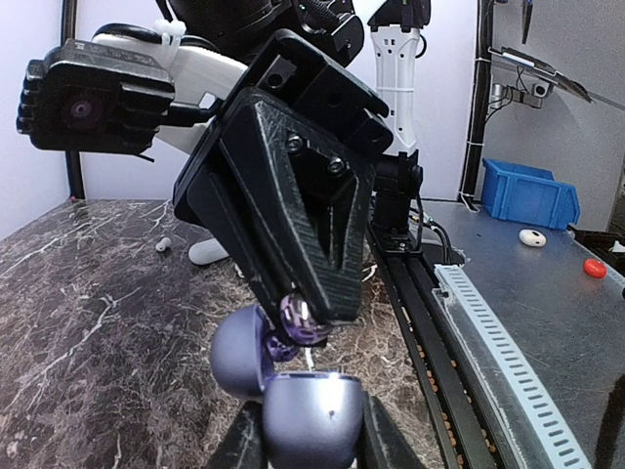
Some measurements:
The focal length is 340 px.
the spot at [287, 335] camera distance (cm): 9.9
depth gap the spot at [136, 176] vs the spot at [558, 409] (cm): 55.3
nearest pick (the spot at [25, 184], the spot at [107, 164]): spot at [25, 184]
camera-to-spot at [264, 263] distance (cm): 10.7
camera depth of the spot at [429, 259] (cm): 48.9
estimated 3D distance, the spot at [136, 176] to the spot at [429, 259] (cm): 70.1
